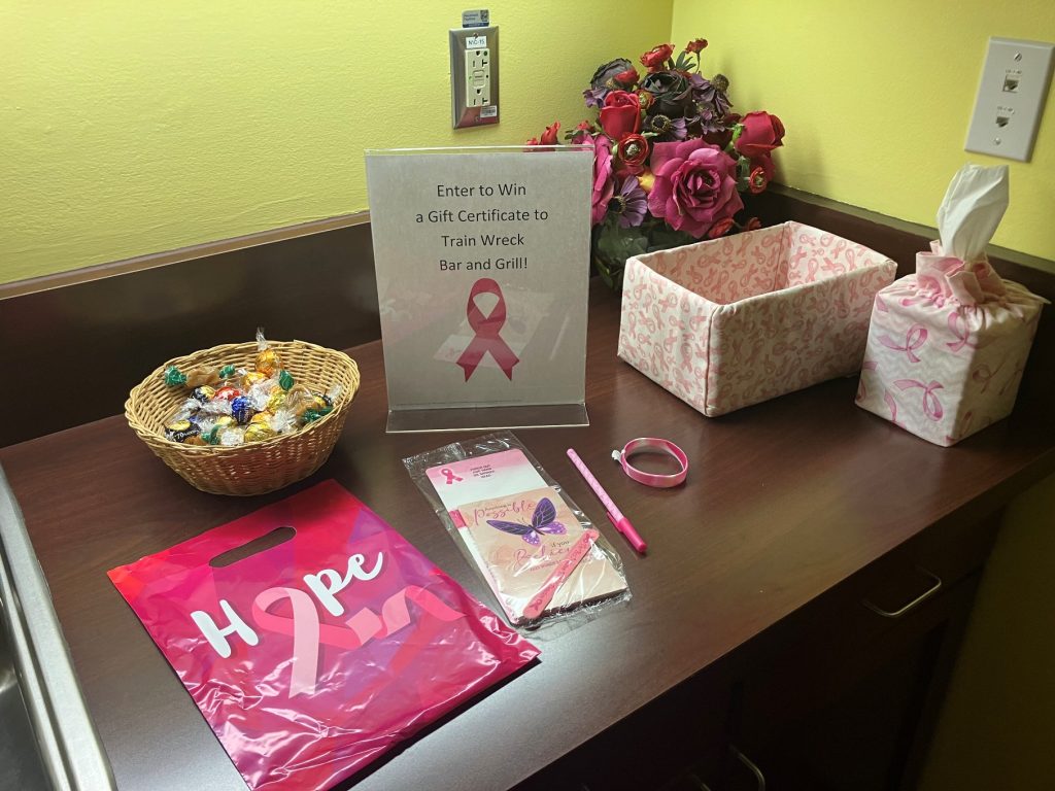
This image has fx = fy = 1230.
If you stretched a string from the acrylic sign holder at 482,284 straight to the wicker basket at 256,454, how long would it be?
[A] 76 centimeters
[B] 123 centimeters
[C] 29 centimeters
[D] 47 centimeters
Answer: [C]
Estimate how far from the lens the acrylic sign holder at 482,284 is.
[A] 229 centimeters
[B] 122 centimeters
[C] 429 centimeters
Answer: [B]
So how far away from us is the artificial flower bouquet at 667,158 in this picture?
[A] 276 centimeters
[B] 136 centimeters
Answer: [B]
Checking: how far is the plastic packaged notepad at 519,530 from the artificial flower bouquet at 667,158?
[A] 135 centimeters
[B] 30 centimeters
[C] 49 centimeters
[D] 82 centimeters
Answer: [C]
